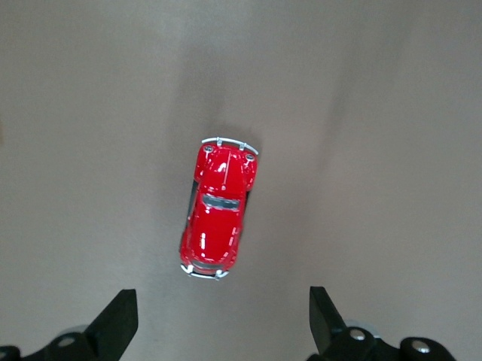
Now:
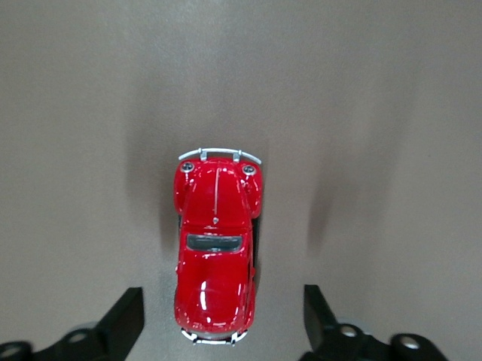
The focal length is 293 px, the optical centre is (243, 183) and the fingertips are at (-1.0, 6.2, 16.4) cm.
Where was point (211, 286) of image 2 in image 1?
[212, 232]
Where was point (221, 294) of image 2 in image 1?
[219, 238]
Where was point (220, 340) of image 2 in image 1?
[207, 275]
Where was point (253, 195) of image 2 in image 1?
[250, 175]
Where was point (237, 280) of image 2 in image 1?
[231, 231]
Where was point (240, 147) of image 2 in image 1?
[245, 140]
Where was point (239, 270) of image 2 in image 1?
[234, 224]
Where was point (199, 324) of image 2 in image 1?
[197, 257]
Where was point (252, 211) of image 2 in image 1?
[247, 186]
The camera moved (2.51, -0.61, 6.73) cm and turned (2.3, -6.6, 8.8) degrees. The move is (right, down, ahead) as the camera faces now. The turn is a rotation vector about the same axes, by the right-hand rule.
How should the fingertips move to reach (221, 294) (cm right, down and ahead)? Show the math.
Match in image 1: (219, 238)
Lens distortion: small
Corrected for the turn = (219, 238) rotated by (-2.3, 6.6, -8.8) degrees = (262, 251)
Disparity in y = 251 − 294 = -43 px
Pixels from centre = 251 − 183 = 68 px
Depth = (focal length × move down − pixels from centre × move ahead) / disparity = (293 × (-0.61) − 68 × 6.73) / (-43) = (-178.73 − 457.64) / (-43) = -636.37 / (-43) = 14.8 cm
Right of the camera = (x − centre x) × depth / focal length = (221 − 243) × 14.8 / 293 = -1.1 cm
Down from the camera = (y − centre y) × depth / focal length = (294 − 183) × 14.8 / 293 = 5.6 cm
Offset = (right, down, depth) − fingertips = (-1.1, 5.6, 14.8) − (-1.0, 6.2, 16.4) = (-0.1, -0.6, -1.6) cm
Between the fingers? yes
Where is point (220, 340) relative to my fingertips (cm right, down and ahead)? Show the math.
Match in image 1: (207, 275)
Lens distortion: small
Corrected for the turn = (207, 275) rotated by (-2.3, 6.6, -8.8) degrees = (256, 289)
Disparity in y = 289 − 340 = -51 px
Pixels from centre = 289 − 183 = 106 px
Depth = (focal length × move down − pixels from centre × move ahead) / disparity = (293 × (-0.61) − 106 × 6.73) / (-51) = (-178.73 − 713.38) / (-51) = -892.11 / (-51) = 17.5 cm
Right of the camera = (x − centre x) × depth / focal length = (220 − 243) × 17.5 / 293 = -1.4 cm
Down from the camera = (y − centre y) × depth / focal length = (340 − 183) × 17.5 / 293 = 9.4 cm
Offset = (right, down, depth) − fingertips = (-1.4, 9.4, 17.5) − (-1.0, 6.2, 16.4) = (-0.4, 3.2, 1.1) cm
Between the fingers? no
